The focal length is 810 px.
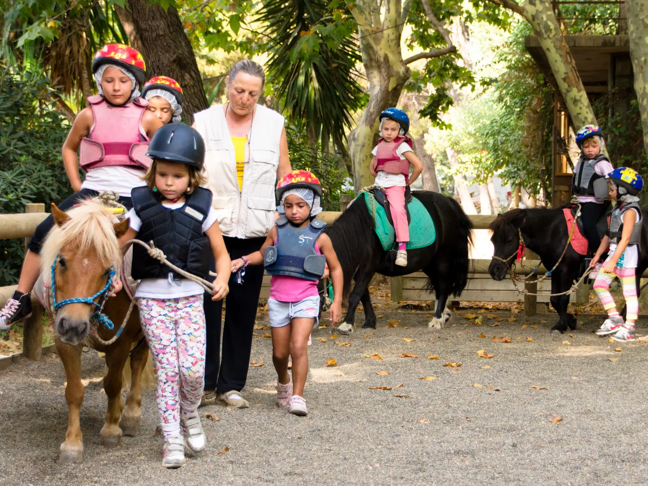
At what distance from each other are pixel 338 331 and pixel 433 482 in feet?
15.3

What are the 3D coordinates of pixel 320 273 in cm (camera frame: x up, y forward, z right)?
(-19, 490, -2)

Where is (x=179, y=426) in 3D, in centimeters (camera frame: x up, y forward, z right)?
(-88, 394, -69)

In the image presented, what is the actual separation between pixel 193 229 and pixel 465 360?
369 centimetres

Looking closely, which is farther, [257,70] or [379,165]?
[379,165]

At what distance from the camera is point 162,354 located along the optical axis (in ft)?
12.4

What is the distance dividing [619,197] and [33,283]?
18.8ft

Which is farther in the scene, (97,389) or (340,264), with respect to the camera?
(340,264)

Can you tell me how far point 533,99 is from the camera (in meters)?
17.4

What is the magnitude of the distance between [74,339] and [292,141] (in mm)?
9239

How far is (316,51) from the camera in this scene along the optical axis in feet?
32.5

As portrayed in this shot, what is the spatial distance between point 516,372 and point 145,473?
348 centimetres

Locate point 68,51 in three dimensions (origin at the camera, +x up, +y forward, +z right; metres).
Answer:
(2.94, 12.69, -3.94)

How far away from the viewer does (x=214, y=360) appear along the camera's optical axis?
512 cm

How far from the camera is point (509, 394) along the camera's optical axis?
18.3 feet

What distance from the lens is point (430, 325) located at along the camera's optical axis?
28.5 feet

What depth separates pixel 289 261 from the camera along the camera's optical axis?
191 inches

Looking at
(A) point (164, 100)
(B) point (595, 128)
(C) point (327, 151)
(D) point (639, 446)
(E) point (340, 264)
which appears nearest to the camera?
(D) point (639, 446)

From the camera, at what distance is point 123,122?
4456 mm

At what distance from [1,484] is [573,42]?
11032 mm

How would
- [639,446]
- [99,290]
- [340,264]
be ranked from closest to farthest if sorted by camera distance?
[99,290] < [639,446] < [340,264]

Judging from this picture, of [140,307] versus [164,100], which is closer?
[140,307]

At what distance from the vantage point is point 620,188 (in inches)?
309
